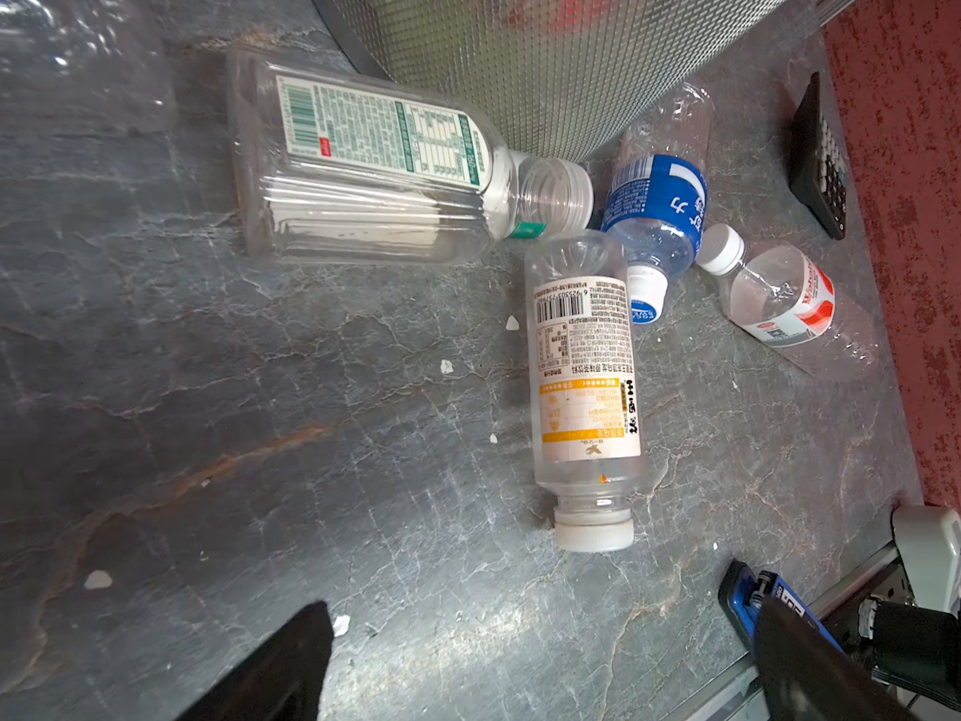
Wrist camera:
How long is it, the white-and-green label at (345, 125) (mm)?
77 mm
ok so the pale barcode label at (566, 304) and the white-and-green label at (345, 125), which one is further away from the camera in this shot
The pale barcode label
